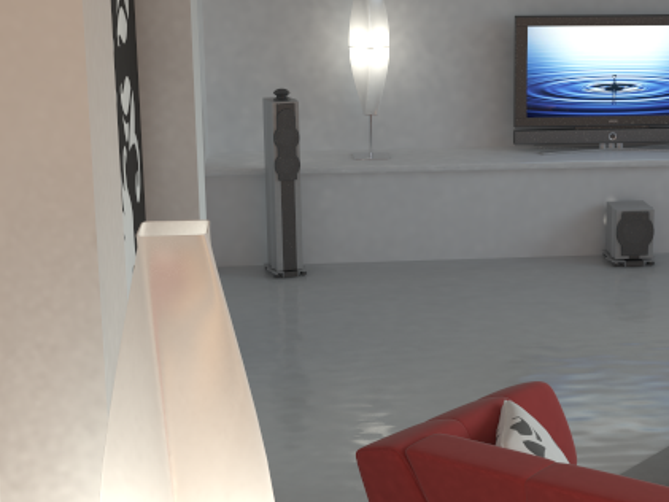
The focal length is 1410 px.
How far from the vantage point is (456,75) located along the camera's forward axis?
9.63 m

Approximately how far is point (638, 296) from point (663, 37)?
2.05 metres

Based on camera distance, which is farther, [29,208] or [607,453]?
[607,453]

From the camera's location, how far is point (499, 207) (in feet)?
30.3

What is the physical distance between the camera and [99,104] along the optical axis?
104 inches

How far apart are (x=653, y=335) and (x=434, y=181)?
7.08 feet

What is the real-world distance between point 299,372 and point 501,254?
8.52 feet

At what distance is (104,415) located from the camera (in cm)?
264

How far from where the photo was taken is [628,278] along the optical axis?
8.74 metres

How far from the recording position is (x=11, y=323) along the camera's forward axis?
8.50 ft

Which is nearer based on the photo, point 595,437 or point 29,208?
point 29,208

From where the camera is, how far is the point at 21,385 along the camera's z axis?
2.62m

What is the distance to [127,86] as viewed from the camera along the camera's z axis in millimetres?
4930

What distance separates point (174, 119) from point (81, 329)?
9.19ft

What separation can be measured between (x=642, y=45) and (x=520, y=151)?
1098 millimetres

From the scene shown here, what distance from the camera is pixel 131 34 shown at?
5.08 meters

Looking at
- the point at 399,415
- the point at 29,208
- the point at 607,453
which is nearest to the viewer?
the point at 29,208

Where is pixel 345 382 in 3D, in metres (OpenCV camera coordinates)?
(0.06, 0.65, 6.98)

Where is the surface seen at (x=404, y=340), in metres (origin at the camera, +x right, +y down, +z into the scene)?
(0.38, 0.48, 7.61)

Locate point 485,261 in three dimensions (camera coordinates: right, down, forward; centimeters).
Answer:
(100, 7, 925)

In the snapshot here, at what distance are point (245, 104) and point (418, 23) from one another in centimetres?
129

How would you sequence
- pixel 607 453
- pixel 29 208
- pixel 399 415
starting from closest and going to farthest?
pixel 29 208 → pixel 607 453 → pixel 399 415
